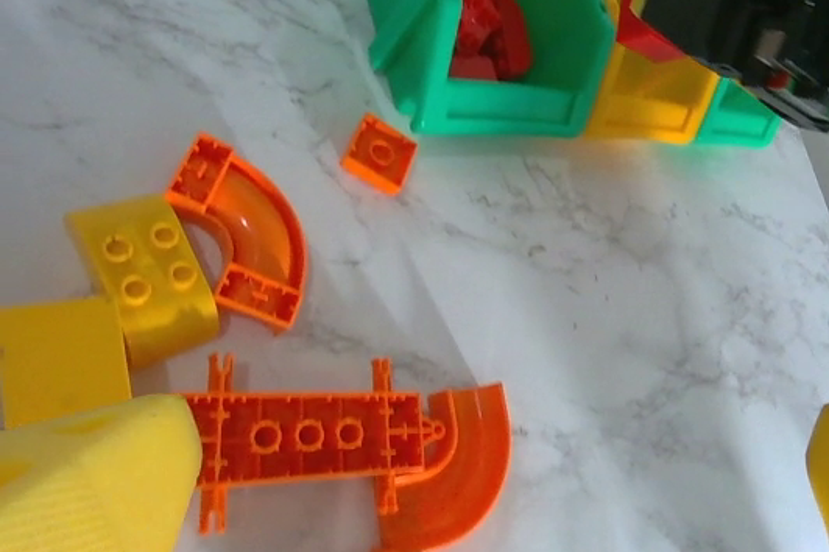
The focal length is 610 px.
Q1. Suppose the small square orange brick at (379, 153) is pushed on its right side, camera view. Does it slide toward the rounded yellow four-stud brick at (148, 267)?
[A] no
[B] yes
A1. [B]

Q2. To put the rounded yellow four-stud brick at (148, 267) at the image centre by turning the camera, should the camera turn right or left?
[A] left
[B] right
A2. [A]

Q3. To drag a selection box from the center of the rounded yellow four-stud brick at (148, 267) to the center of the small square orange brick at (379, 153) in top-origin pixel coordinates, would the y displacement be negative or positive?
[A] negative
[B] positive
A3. [A]

